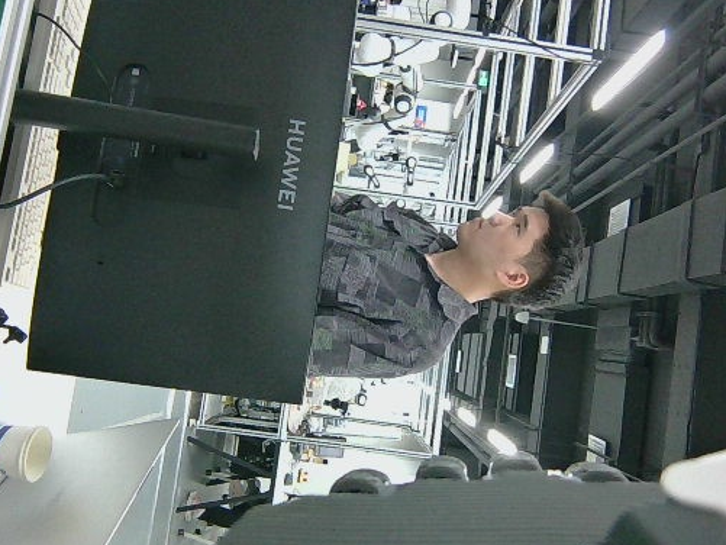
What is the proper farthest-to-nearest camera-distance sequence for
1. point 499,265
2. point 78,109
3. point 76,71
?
1. point 499,265
2. point 76,71
3. point 78,109

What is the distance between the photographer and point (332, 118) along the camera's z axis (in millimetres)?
780

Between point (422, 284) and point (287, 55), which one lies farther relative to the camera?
point (422, 284)

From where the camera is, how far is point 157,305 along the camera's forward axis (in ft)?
2.496

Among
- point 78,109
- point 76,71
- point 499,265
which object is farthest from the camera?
point 499,265

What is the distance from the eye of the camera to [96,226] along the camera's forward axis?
2.547ft

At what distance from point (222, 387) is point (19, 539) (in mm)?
326

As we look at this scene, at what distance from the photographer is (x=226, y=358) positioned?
75.3 cm

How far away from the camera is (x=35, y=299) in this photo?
2.530 ft

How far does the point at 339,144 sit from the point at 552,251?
52.3cm

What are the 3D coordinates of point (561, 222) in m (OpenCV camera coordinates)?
(0.341, -0.086, 1.150)

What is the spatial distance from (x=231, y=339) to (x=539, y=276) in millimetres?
620

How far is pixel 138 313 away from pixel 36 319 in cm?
11.7

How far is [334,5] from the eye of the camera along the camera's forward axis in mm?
796

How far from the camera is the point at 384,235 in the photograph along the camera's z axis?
1244 millimetres

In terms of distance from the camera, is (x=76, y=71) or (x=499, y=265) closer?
(x=76, y=71)

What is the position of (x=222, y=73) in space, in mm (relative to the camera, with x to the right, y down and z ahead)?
(-162, -230, 793)

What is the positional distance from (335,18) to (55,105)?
32.3 cm

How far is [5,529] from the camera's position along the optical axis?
0.827 m

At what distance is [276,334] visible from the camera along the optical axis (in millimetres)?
753

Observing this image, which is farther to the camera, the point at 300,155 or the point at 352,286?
the point at 352,286

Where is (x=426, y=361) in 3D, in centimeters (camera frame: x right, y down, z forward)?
(11.6, 16.2, 121.5)

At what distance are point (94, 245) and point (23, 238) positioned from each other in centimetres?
12.3
